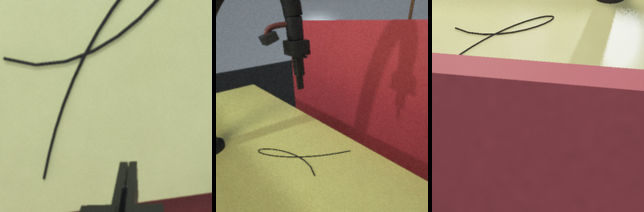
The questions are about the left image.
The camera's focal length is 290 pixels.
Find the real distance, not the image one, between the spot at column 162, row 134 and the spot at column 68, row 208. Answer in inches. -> 6.6 in.
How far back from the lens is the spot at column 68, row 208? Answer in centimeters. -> 39.7 cm.
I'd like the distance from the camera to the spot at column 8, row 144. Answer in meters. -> 0.388 m.
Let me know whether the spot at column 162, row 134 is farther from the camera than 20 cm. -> Yes.
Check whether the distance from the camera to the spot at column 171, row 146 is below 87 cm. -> Yes.
